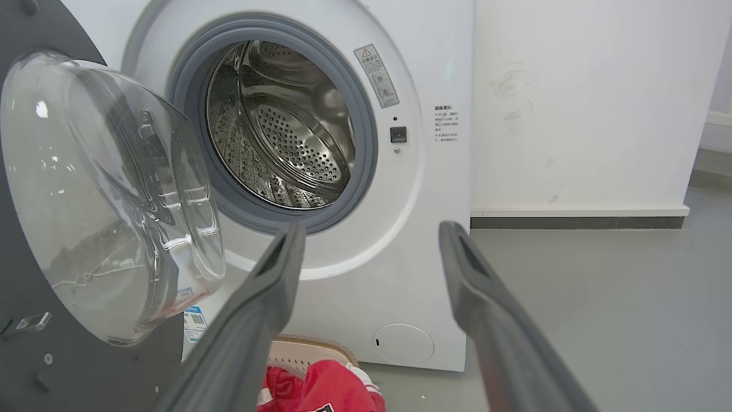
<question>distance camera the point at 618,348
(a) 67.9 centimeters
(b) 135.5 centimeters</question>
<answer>a</answer>
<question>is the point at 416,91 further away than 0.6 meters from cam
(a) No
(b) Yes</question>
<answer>a</answer>
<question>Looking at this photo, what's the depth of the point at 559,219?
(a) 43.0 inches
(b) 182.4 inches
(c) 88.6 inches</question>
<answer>a</answer>
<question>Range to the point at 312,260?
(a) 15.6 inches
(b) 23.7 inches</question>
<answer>b</answer>
